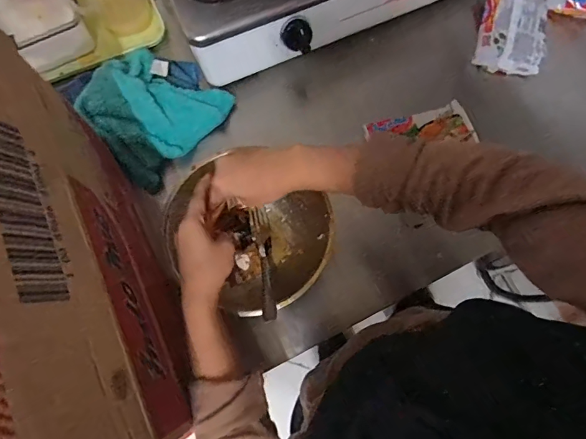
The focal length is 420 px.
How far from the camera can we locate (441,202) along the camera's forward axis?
0.346m

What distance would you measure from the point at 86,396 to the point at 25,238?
0.105 metres

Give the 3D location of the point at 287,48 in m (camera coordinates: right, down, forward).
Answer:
(-0.006, -0.240, 0.574)

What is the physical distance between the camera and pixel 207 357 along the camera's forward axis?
0.389m

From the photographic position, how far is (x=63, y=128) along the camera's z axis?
397mm

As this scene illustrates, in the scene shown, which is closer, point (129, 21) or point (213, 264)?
point (213, 264)

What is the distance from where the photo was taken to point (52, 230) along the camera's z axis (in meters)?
0.298

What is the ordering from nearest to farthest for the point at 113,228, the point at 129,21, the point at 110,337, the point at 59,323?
the point at 59,323, the point at 110,337, the point at 113,228, the point at 129,21

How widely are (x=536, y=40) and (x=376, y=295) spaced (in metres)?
0.459

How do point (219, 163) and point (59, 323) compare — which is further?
point (219, 163)

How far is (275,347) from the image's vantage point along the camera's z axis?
20.44 inches

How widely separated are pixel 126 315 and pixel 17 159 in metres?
0.136

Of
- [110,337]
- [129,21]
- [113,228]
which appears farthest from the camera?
[129,21]

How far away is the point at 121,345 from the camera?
303 millimetres

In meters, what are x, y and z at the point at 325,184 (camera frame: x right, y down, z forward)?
(0.032, -0.035, 0.399)

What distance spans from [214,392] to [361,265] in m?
0.364

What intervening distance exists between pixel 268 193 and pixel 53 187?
0.185m

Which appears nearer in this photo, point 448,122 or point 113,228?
point 113,228

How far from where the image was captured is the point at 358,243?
68.7 cm

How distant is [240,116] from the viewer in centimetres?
62.8

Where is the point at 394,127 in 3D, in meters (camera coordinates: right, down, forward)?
(0.145, -0.131, 0.577)

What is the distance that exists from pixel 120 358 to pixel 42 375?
0.194ft

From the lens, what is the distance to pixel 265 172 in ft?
1.379
